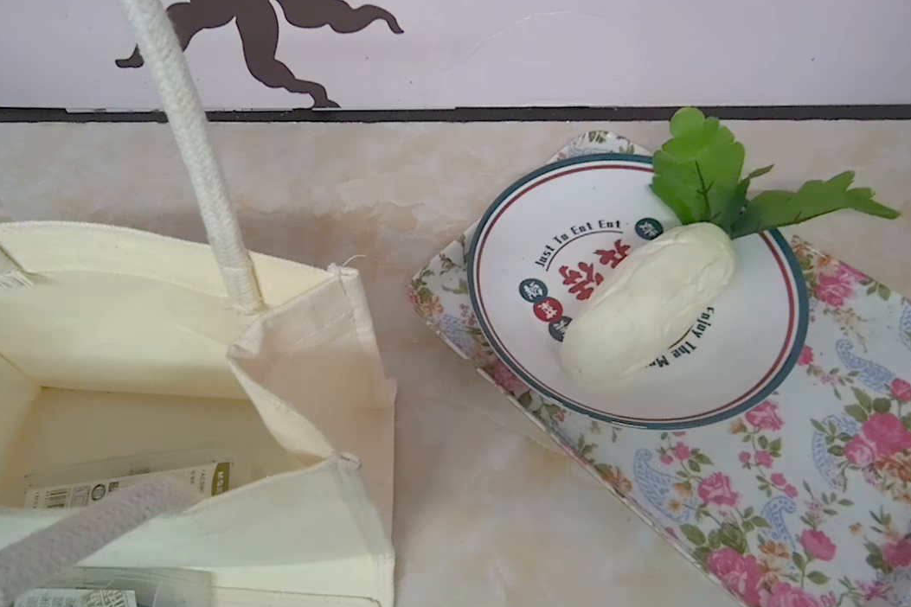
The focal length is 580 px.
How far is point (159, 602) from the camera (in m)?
0.290
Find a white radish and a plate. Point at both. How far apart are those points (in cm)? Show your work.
White radish: pixel (673, 277), depth ≈ 32.5 cm
Plate: pixel (580, 213), depth ≈ 40.6 cm
Gap across the image ≈ 5.8 cm
Depth gap = 40.6 − 32.5 = 8.1 cm
Total distance = √(gap across the image² + depth gap²) = √(5.8² + 8.1²) = 10.0 cm
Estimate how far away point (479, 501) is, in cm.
32.1
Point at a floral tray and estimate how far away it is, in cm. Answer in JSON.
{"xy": [811, 497], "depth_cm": 31.0}
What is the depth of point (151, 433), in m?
0.342
